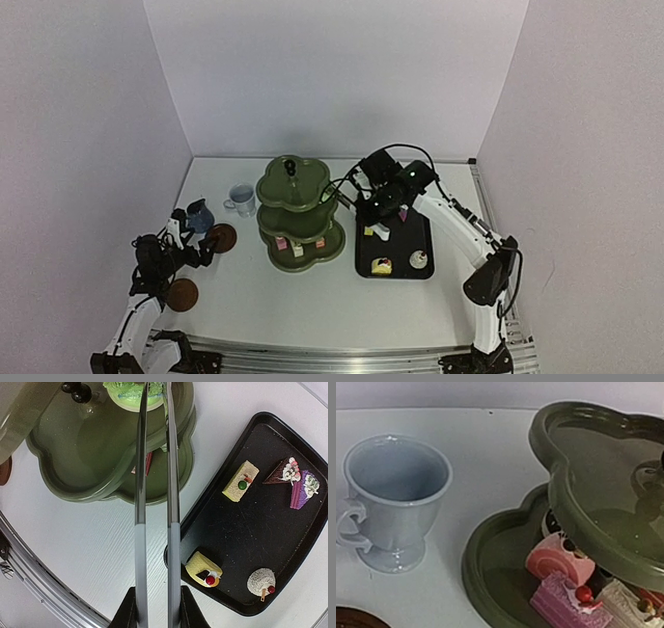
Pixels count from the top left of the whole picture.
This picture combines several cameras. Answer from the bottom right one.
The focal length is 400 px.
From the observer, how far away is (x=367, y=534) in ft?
1.00

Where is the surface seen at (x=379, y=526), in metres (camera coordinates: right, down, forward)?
(-0.092, 0.017, 0.296)

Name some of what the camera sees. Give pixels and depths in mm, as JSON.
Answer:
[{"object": "white slice", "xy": [631, 614], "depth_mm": 336}, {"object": "pale mug", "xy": [391, 503], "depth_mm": 276}, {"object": "pink roll", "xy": [555, 558], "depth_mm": 358}, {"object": "purple slice", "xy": [567, 608], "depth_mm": 324}]

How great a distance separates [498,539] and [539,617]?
0.09 metres

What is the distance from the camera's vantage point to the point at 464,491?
17.76 inches

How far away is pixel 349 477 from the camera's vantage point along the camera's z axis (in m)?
0.28

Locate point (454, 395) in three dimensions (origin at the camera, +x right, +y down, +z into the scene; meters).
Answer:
(-0.067, -0.166, 0.584)

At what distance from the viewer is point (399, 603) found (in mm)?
323

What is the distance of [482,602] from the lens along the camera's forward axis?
334mm

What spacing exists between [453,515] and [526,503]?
0.275 ft

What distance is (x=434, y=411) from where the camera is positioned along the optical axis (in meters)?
0.56

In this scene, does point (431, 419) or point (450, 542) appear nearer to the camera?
point (450, 542)

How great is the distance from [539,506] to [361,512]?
22.7 cm

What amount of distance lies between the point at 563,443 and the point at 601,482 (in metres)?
0.05

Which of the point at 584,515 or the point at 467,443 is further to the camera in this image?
the point at 467,443

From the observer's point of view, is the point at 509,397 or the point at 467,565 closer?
the point at 467,565

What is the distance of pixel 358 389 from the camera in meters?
0.52

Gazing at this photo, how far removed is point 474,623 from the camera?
329 millimetres
